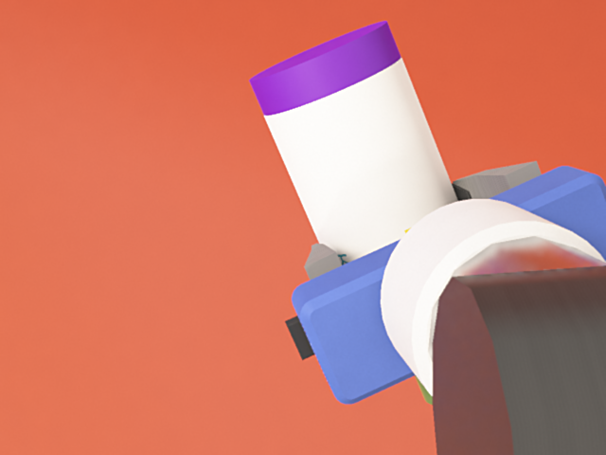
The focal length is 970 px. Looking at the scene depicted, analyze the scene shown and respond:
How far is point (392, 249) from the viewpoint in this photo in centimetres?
30.7

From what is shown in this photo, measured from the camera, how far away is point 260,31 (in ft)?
6.464

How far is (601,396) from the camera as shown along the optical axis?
156 mm

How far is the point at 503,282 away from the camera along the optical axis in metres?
0.179

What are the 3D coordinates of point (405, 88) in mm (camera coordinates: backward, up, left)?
(-376, 54, -40)

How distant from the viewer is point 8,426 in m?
1.500

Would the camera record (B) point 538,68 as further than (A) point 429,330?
Yes

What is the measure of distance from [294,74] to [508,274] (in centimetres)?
19.2

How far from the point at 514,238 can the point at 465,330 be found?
7.5cm

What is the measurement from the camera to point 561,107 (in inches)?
73.78

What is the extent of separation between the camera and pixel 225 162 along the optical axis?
1.787 metres

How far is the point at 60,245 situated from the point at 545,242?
1518mm

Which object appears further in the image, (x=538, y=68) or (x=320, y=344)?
(x=538, y=68)

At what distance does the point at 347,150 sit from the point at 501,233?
0.125 metres

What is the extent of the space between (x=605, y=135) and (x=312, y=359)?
731 millimetres

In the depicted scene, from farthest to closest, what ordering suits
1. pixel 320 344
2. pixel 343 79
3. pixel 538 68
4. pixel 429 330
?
pixel 538 68, pixel 343 79, pixel 320 344, pixel 429 330

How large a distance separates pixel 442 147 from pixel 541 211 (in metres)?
1.538

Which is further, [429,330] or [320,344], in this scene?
[320,344]

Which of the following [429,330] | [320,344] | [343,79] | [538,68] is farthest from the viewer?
[538,68]

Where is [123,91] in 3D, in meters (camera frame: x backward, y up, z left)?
(-1.877, 0.263, 0.347)

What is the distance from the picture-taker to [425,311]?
25.1 cm

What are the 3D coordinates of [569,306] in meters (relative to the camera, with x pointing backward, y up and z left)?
(-0.169, -0.014, -0.046)

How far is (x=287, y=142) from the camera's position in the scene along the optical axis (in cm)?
37.9
